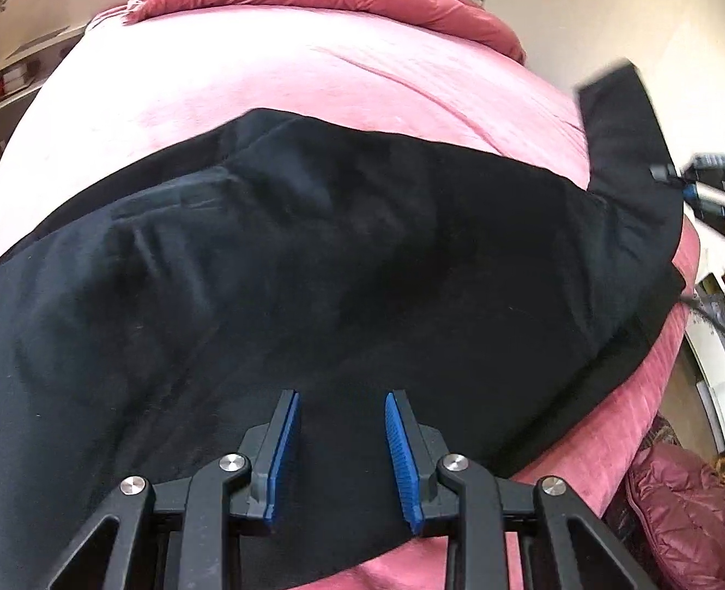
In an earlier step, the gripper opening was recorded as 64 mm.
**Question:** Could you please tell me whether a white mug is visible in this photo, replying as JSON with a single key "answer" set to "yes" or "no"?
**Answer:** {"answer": "no"}

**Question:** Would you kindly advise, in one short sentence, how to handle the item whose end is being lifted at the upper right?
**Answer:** Pinch the fabric gently by its edge and move it slowly so that it doesn't bunch up.

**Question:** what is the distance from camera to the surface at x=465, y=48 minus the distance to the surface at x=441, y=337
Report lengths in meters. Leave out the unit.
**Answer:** 0.668

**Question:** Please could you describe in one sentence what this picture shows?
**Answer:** A black garment, apparently a pair of pants, lies across pink bedding with one end lifted at the right, while a gripper with blue-padded fingers is in the foreground.

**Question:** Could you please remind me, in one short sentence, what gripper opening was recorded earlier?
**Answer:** The recorded gripper opening was 64 mm.

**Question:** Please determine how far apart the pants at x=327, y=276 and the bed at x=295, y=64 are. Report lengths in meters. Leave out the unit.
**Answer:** 0.381

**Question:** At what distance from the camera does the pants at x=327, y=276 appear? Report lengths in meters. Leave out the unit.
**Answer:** 0.145

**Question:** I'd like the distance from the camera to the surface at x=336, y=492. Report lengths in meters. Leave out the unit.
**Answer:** 0.106

